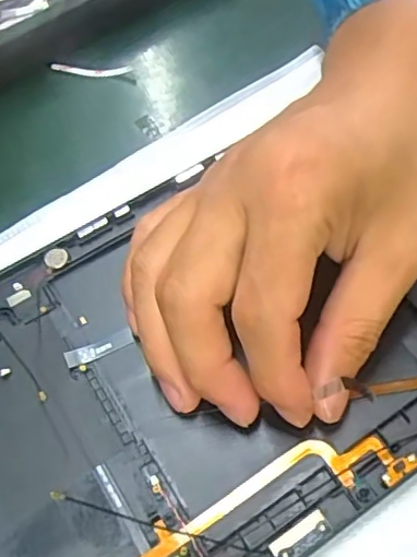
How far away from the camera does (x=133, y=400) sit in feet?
0.751

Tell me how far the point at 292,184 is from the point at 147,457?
0.350 ft

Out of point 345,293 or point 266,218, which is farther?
point 345,293

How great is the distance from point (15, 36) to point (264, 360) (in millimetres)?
214

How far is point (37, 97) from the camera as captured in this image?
1.034ft

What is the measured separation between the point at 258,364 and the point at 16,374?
9.8 centimetres

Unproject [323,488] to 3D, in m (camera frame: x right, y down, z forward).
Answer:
(0.039, 0.070, 0.206)

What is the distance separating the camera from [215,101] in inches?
11.84

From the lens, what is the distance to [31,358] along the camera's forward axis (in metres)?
0.240

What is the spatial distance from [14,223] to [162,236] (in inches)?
3.70

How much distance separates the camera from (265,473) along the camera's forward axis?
21.3cm

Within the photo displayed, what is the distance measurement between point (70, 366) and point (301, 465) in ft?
0.304

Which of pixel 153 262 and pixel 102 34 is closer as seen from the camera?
pixel 153 262

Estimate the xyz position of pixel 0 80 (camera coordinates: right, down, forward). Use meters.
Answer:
(-0.102, -0.098, 0.310)

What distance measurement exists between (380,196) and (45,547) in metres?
0.158

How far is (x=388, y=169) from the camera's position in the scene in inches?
7.66

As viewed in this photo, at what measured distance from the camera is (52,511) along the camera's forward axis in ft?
0.692

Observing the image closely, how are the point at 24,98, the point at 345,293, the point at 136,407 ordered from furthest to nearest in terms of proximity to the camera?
the point at 24,98, the point at 136,407, the point at 345,293

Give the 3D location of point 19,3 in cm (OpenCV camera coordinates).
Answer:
(-10.0, -14.6, 33.2)

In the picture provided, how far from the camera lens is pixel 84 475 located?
216 millimetres

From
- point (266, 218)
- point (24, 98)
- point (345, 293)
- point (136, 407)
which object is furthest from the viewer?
point (24, 98)

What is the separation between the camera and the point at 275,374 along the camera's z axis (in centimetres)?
19.2

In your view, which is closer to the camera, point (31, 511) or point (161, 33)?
point (31, 511)
